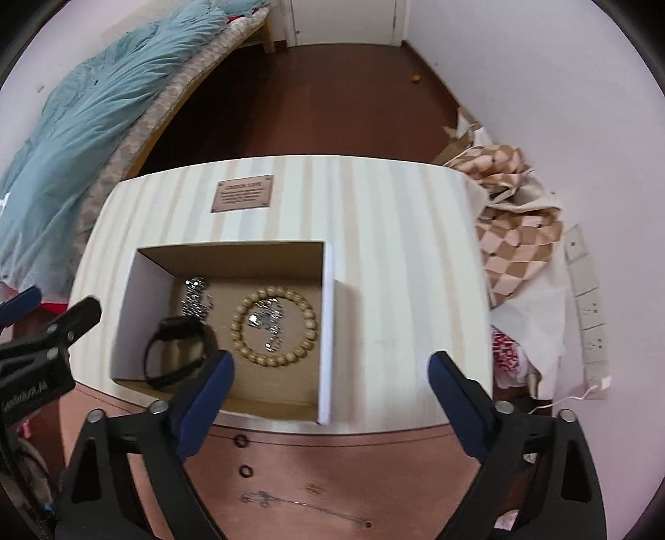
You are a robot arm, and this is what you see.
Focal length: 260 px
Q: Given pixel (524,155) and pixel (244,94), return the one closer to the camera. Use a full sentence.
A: Measured from the camera, the closer of pixel (524,155) and pixel (244,94) is pixel (524,155).
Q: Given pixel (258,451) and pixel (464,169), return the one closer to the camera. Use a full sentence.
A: Measured from the camera, the closer of pixel (258,451) and pixel (464,169) is pixel (258,451).
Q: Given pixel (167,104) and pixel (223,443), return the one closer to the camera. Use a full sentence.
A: Measured from the camera, the closer of pixel (167,104) and pixel (223,443) is pixel (223,443).
